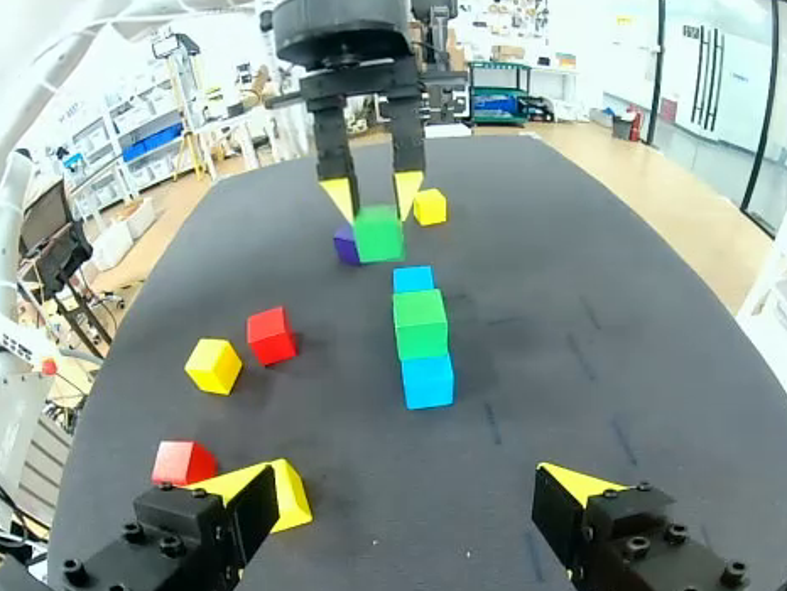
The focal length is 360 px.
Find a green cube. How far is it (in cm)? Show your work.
Location: (419, 318)
Opposite edges: (417, 292), (424, 356)
Apparent size = √((424 - 417)² + (356 - 292)²) = 64 px
True size ≈ 3.9 cm
Distance = focal length × true size / apparent size = 360 × 3.9 / 64 = 21.9 cm
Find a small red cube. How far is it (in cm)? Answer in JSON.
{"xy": [269, 338], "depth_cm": 24.8}
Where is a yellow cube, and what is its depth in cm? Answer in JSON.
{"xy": [213, 365], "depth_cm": 22.9}
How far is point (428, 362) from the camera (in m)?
0.22
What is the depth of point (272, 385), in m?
0.25
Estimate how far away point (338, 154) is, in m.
0.21
